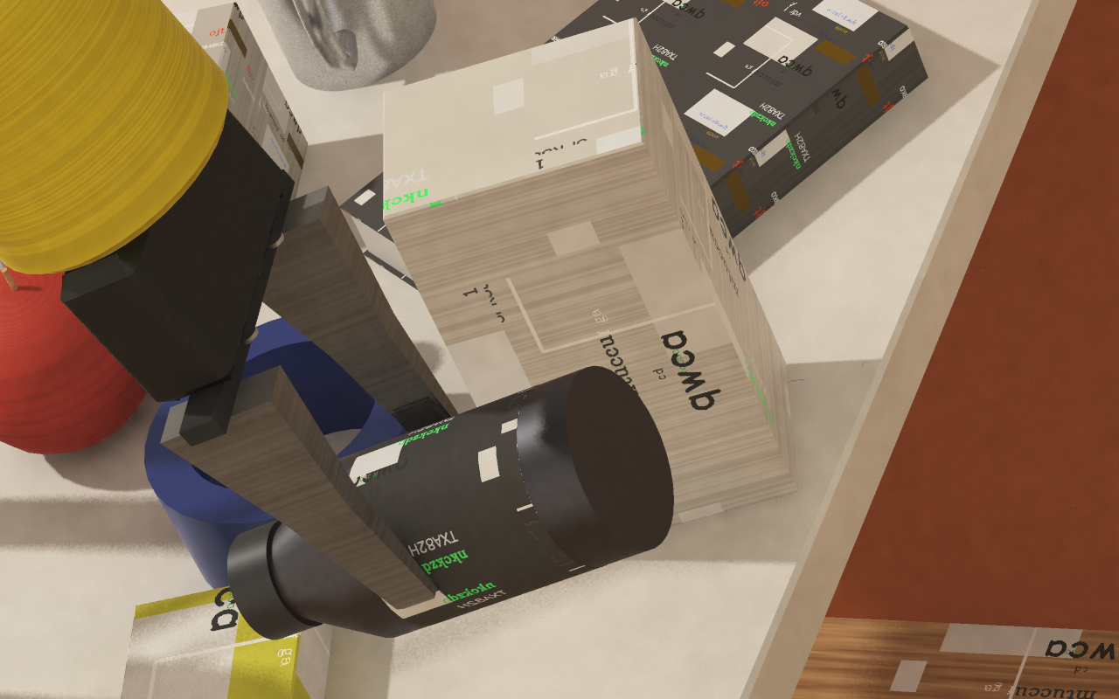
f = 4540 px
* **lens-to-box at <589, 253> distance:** 1.55 m
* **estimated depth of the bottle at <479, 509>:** 1.14 m
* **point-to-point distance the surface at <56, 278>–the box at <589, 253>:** 0.29 m
